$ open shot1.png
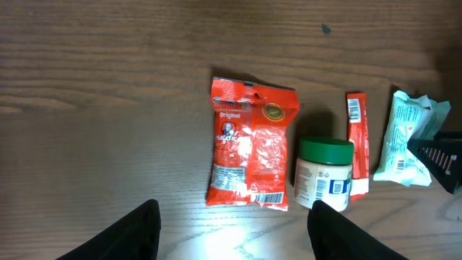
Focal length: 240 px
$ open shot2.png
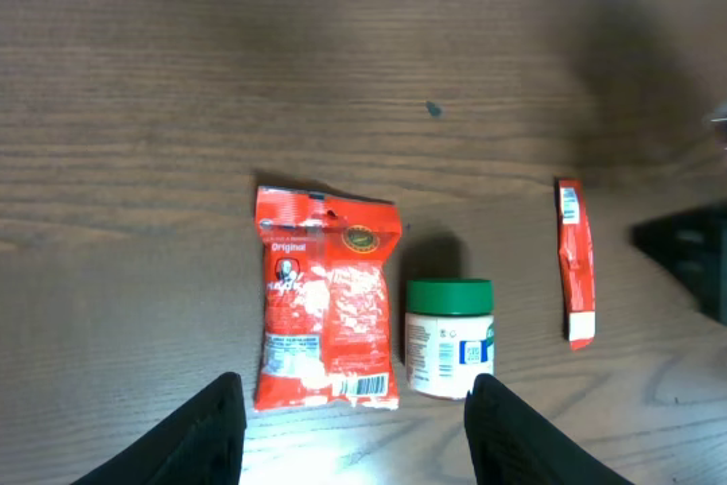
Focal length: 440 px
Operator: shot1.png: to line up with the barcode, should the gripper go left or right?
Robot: right
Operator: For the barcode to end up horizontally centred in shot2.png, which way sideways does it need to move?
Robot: left
